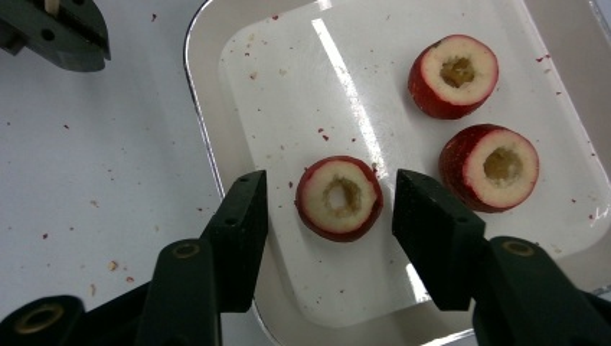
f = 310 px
Of the point at 407,235 and the point at 39,147, the one with the larger depth is the point at 39,147.
Of the point at 520,205 and the point at 417,173, the one with the larger depth is the point at 520,205.
The camera sees the point at 345,160 at a depth of 109 millimeters.
The camera sees the point at 512,196 at a depth of 104 millimeters.
The z-distance from the camera to the point at 365,180 is 107 millimeters.
